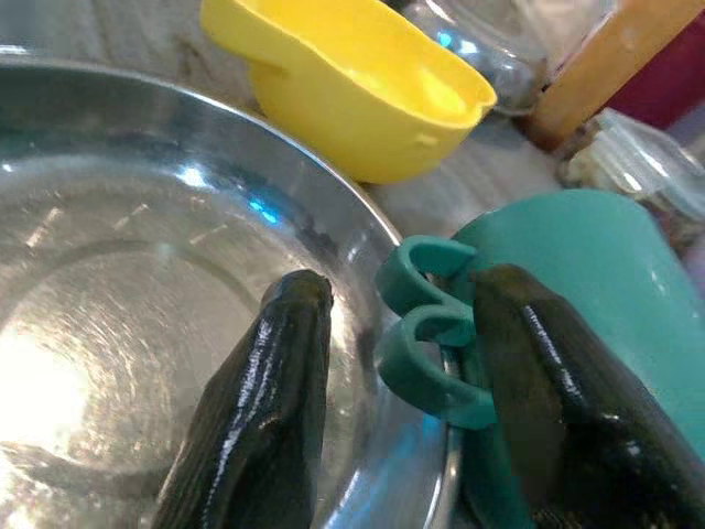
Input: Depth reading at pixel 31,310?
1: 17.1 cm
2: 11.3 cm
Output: 2
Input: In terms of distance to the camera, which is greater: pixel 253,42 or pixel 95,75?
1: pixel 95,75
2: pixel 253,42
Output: 2
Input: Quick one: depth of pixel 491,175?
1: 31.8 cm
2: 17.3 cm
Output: 1
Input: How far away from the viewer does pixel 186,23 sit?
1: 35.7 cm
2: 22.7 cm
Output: 2
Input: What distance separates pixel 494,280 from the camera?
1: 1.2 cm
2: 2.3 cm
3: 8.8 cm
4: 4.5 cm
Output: 3
